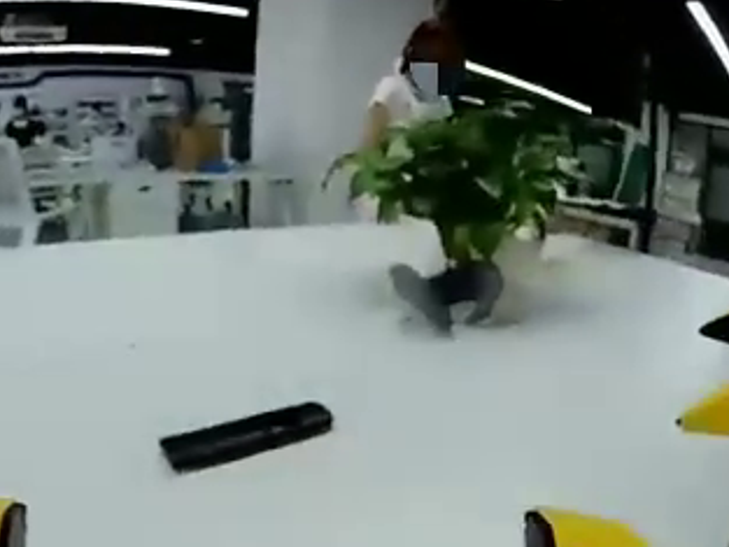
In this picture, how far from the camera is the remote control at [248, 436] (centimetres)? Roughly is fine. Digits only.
38
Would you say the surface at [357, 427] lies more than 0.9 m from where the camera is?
no
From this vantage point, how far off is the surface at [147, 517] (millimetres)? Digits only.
278
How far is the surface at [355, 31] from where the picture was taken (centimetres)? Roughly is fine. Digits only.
273
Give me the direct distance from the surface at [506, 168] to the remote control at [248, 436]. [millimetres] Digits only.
512
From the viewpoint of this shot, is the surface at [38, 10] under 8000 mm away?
yes
